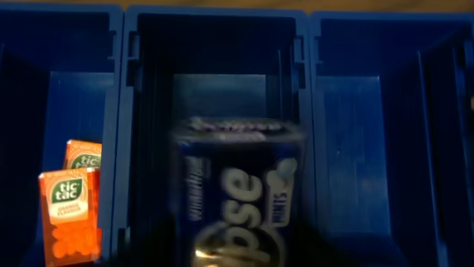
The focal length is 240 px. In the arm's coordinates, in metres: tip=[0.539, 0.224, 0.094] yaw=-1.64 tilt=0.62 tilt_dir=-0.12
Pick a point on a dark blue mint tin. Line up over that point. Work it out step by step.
Dark blue mint tin: at (237, 193)
Spot straight below the gripper: (236, 210)
Gap right in the image: about -0.001 m
Gap up in the image: about 0.009 m
Image right, in the arm's axes = (cos(yaw), sin(yaw)) = (cos(-1.64), sin(-1.64)) = (-0.069, -0.998)
Image up, in the arm's axes = (-sin(yaw), cos(yaw)) = (0.998, -0.069)
Move = gap right * image right + gap up * image up = -0.001 * (-0.069, -0.998) + 0.009 * (0.998, -0.069) = (0.009, 0.000) m
Goal = tip + move = (0.539, 0.224) + (0.009, 0.000) = (0.548, 0.224) m
Length of the move = sqrt(0.009^2 + 0.000^2) = 0.009 m
Already lined up (within 0.02 m)? 0.009 < 0.02, so yes
